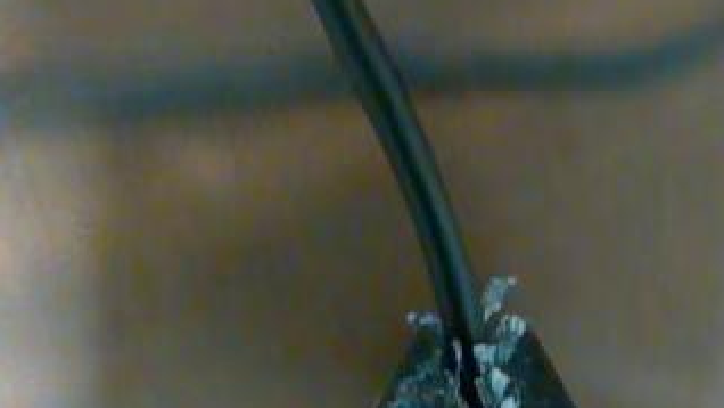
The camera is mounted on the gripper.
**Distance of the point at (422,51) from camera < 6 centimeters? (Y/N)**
N

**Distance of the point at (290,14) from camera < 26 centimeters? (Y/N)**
Y

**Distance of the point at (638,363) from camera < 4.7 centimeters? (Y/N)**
N

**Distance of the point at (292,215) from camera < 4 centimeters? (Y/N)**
N

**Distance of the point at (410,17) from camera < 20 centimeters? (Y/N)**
Y

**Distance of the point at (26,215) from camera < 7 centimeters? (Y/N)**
N

